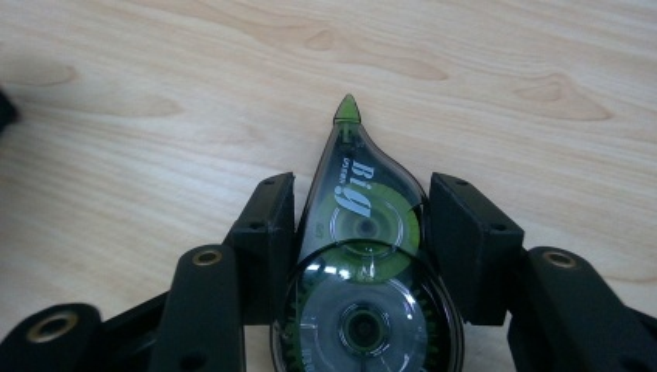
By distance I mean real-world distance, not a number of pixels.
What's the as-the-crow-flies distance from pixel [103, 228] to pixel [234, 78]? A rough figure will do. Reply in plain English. Somewhere around 8 cm.
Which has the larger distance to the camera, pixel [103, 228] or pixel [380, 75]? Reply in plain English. Pixel [380, 75].
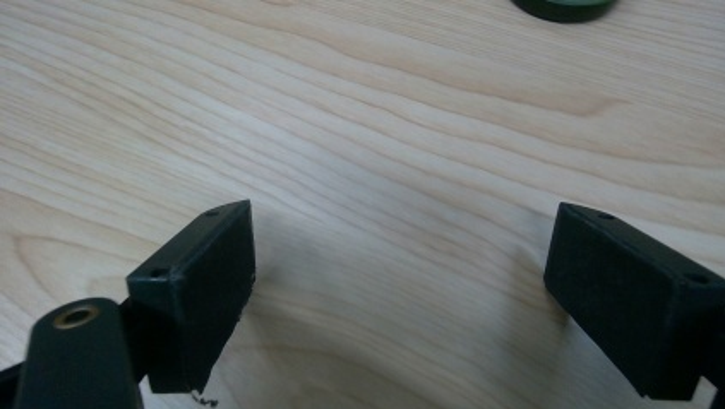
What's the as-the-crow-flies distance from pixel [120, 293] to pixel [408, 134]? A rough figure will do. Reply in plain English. Somewhere around 11 cm.
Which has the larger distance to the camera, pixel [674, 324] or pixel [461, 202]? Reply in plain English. Pixel [461, 202].
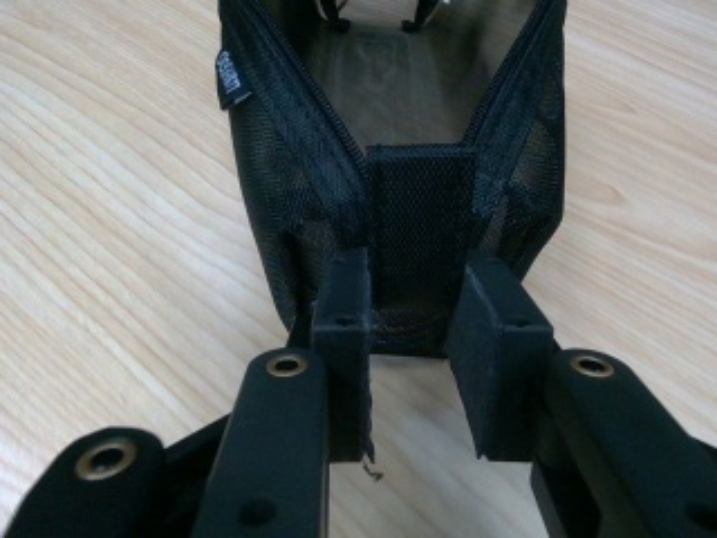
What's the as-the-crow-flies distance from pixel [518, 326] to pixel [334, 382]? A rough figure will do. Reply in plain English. Somewhere around 3 cm.
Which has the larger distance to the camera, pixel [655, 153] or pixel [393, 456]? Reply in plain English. Pixel [655, 153].
